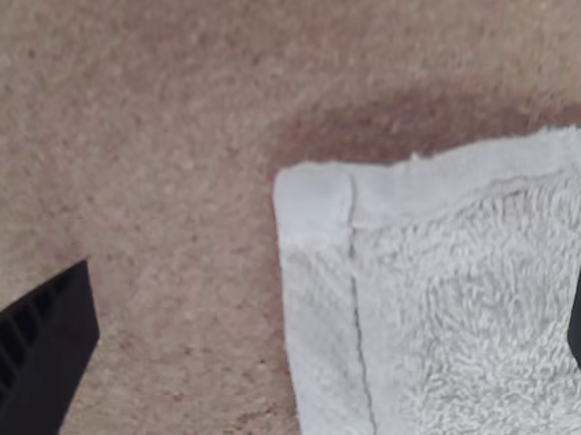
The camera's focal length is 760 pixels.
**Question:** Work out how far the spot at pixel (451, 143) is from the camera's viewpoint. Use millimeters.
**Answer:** 129

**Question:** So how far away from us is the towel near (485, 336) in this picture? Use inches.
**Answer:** 5.2

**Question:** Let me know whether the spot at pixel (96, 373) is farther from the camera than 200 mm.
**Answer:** No

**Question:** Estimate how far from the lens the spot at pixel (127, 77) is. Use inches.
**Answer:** 5.0

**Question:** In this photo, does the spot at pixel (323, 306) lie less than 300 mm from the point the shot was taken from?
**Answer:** Yes

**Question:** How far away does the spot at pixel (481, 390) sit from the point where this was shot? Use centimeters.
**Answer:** 13.2

